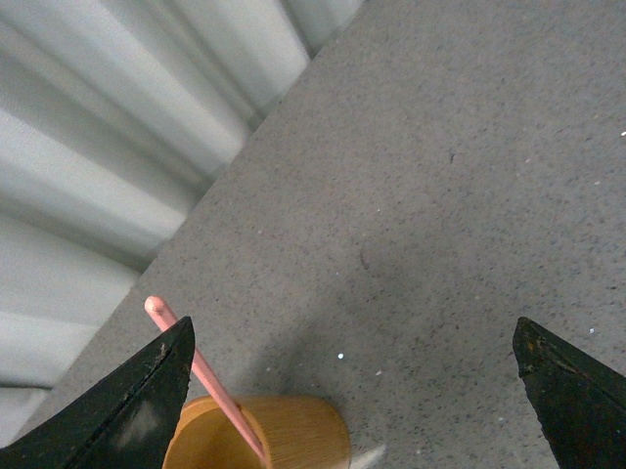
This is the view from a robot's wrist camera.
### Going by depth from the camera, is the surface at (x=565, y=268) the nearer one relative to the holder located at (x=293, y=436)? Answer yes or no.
No

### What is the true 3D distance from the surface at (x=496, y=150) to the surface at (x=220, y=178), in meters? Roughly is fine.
0.31m

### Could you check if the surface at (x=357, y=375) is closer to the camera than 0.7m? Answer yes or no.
Yes

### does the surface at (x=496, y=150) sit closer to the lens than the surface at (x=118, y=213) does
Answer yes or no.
Yes

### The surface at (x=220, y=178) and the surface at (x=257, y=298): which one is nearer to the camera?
The surface at (x=257, y=298)

